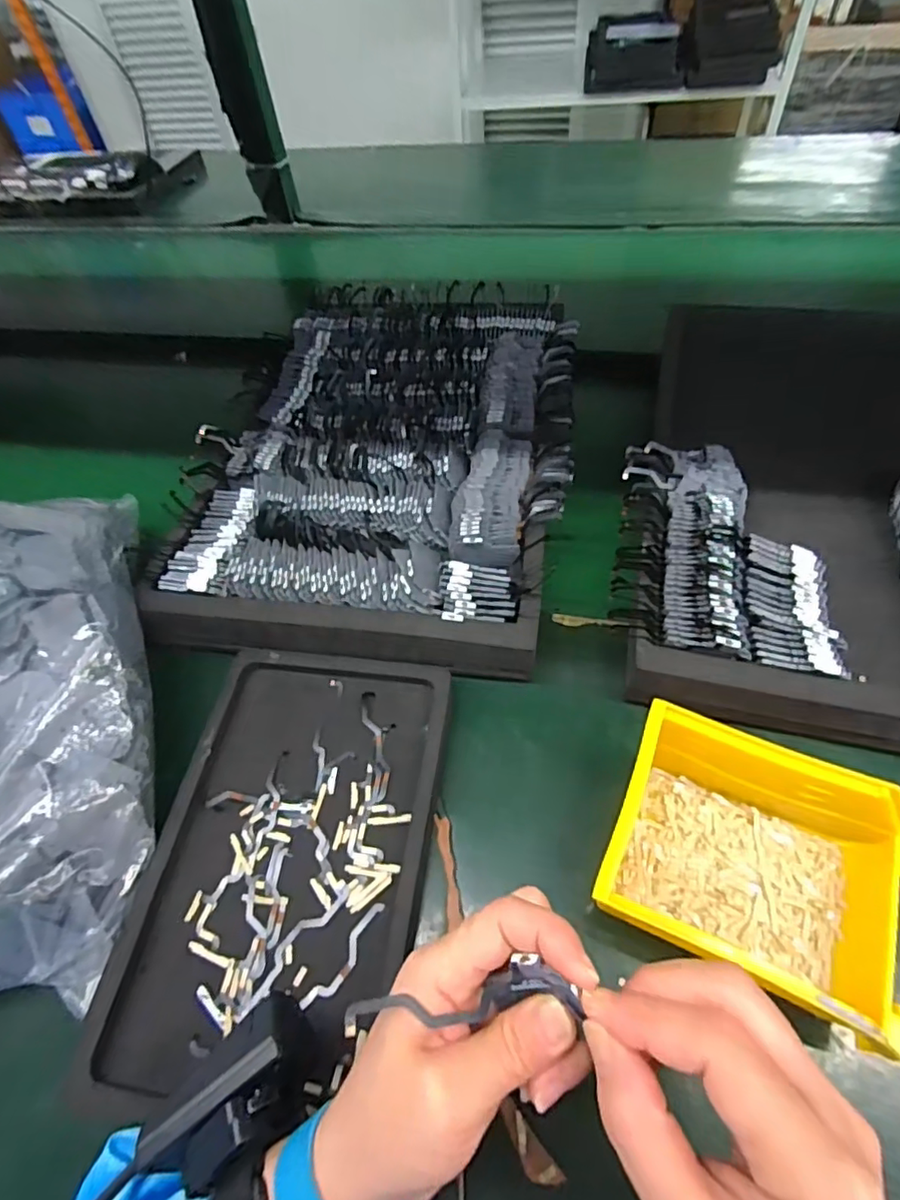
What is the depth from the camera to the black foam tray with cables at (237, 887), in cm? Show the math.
Edge pixels: (324, 656), (137, 1122)
Actual span across the view ≈ 29.7 cm
Span in pixels = √((324 - 137)² + (1122 - 656)²) = 502 px
Focal length ≈ 580 px
Distance from the camera = focal length · actual span / span in pixels = 580 · 29.7 / 502 = 34.3 cm
